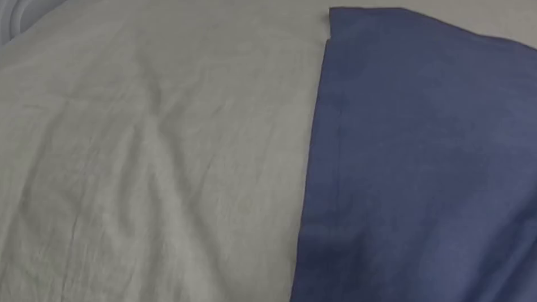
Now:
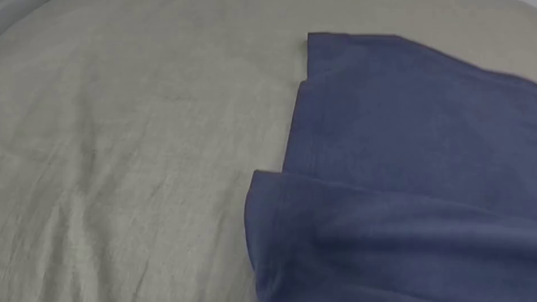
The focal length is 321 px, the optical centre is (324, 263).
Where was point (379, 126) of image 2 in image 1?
[390, 70]
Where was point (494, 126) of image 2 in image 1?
[485, 74]
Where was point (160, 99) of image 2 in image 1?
[212, 55]
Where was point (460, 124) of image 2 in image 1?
[455, 71]
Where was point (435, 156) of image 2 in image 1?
[435, 90]
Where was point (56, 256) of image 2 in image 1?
[132, 159]
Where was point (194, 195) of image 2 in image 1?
[249, 113]
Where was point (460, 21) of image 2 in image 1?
out of view
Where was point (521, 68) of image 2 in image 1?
[514, 35]
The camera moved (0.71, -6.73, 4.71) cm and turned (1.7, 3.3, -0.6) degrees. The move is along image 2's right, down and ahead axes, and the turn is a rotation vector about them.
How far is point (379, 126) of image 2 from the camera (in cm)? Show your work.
In image 1: (390, 70)
Lens distortion: too large to triangulate
Estimated depth ≈ 21.0 cm
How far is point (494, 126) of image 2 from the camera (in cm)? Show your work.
In image 1: (485, 74)
Lens distortion: too large to triangulate
Estimated depth ≈ 22.9 cm
